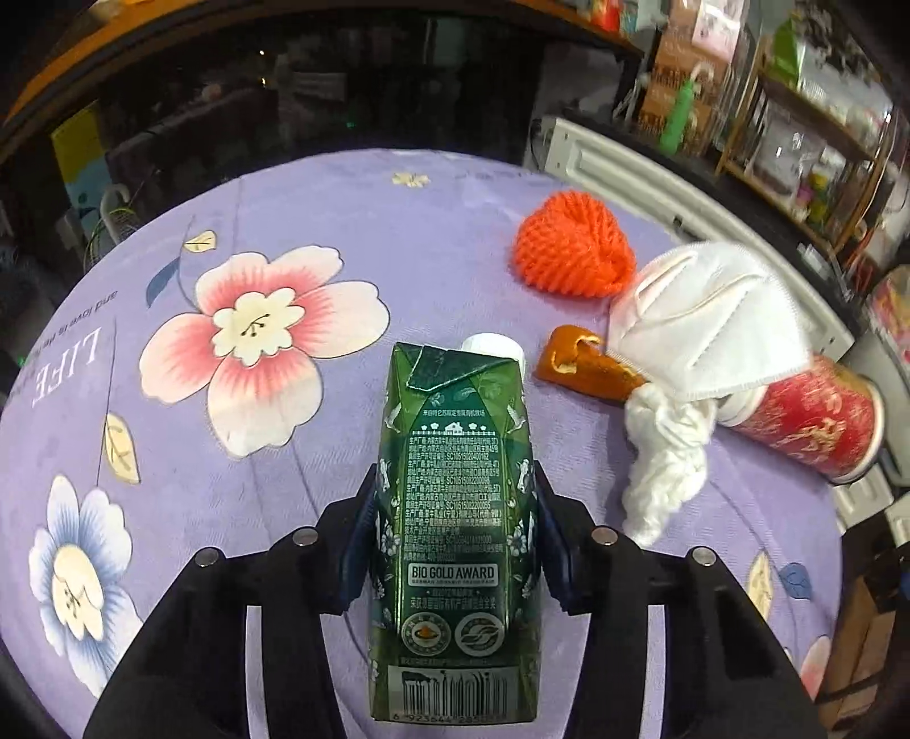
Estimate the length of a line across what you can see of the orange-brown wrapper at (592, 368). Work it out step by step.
Actual size ≈ 2.8 cm
Edges: (583, 395), (601, 342)
Apparent size = √((601 - 583)² + (395 - 342)²) = 56 px
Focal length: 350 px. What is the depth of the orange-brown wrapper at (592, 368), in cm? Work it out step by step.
Distance = focal length × actual size / apparent size = 350 × 2.8 / 56 = 17.5 cm
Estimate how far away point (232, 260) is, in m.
0.215
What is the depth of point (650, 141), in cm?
54.0
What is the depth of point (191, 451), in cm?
13.5
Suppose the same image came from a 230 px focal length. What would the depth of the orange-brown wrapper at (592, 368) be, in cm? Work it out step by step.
Distance = focal length × actual size / apparent size = 230 × 2.8 / 56 = 11.5 cm
